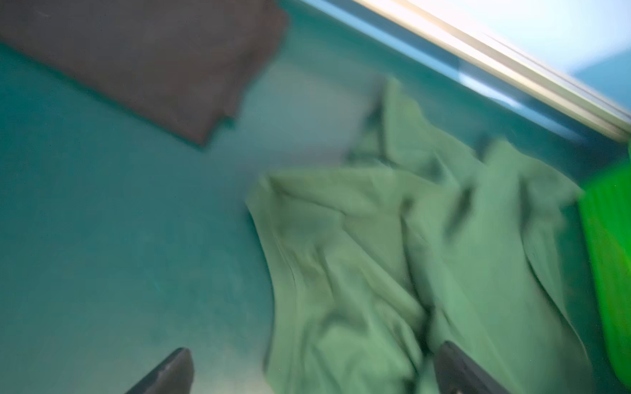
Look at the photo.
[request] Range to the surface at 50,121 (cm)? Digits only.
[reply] 23.5
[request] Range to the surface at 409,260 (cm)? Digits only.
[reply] 30.1
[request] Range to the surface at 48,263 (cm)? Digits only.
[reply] 20.3
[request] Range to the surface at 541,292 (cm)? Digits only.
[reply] 35.0
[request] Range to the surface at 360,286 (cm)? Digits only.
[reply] 27.2
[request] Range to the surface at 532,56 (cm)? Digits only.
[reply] 36.3
